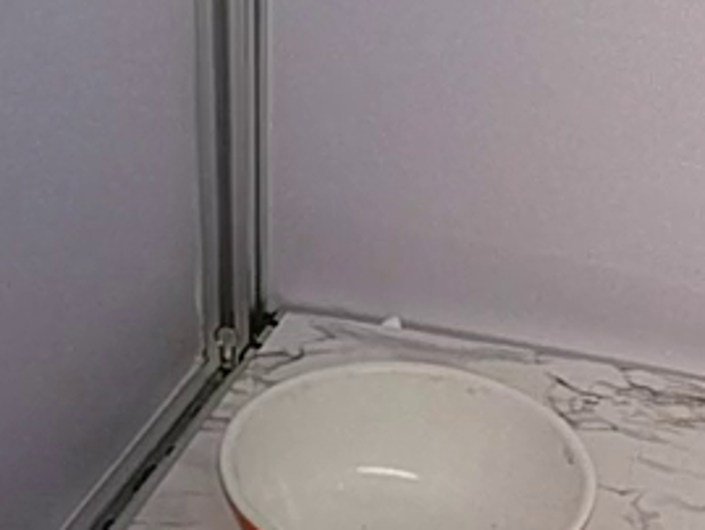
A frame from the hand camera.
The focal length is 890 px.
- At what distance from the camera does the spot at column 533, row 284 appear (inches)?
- Its depth is about 19.5 inches.
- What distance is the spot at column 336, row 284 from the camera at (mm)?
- Approximately 525 millimeters.
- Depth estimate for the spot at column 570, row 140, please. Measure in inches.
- The spot at column 570, row 140 sits about 18.2 inches away.
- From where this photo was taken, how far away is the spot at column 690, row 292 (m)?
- 0.472 meters, roughly.
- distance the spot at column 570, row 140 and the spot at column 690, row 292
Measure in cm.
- It comes to 10.7 centimeters.
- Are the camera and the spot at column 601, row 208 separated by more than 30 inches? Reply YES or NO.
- NO
